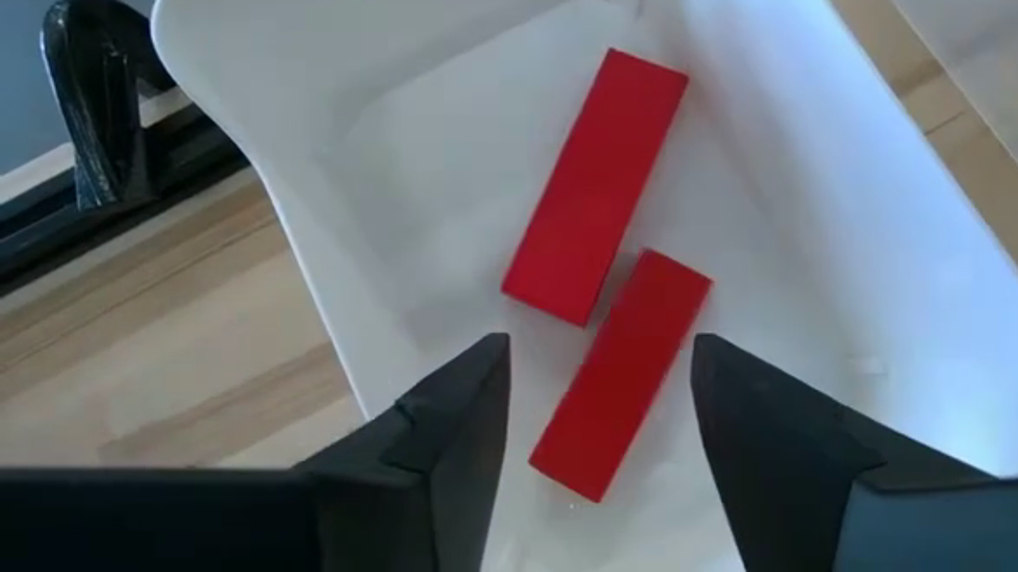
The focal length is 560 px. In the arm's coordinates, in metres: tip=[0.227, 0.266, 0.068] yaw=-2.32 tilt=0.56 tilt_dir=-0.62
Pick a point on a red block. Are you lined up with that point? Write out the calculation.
Red block: at (618, 132)
Spot straight below the gripper: (609, 370)
Gap right in the image ~ 0.004 m
Gap up in the image ~ 0.079 m
Image right, in the arm's axes = (cos(yaw), sin(yaw)) = (cos(-2.32), sin(-2.32)) = (-0.681, -0.732)
Image up, in the arm's axes = (-sin(yaw), cos(yaw)) = (0.732, -0.681)
Move = gap right * image right + gap up * image up = 0.004 * (-0.681, -0.732) + 0.079 * (0.732, -0.681) = (0.055, -0.057) m
New position = tip + move = (0.227, 0.266) + (0.055, -0.057) = (0.282, 0.209) m
Distance to move = sqrt(0.055**2 + (-0.057)**2) = 0.079 m
Lined up (within 0.02 m)? 0.079 >= 0.02, so no
